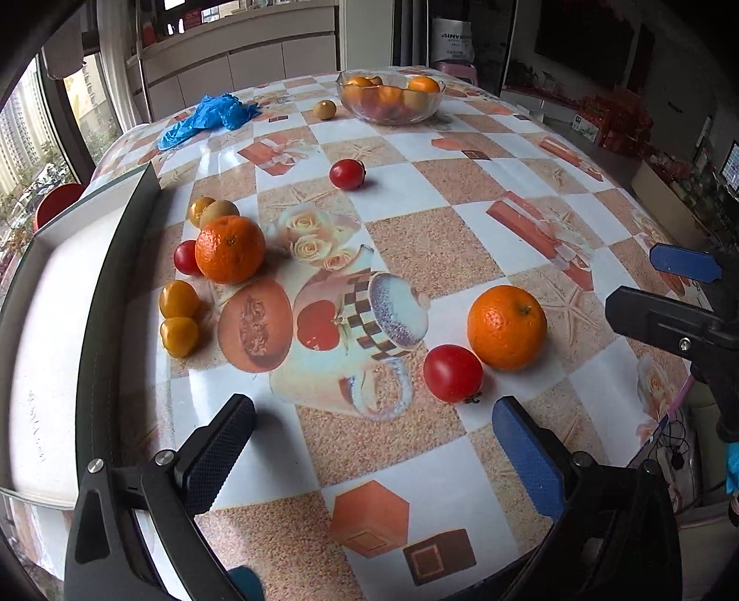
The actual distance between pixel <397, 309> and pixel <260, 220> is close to 0.11 m.
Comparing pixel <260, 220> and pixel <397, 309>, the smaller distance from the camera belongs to pixel <397, 309>.
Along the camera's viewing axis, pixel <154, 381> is 0.11 m out.
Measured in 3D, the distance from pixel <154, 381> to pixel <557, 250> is 0.26 m.
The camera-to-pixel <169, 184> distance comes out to 0.21 m.
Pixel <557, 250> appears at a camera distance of 0.16 m.
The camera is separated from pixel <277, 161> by 0.22 m.
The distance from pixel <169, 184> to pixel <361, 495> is 0.31 m.
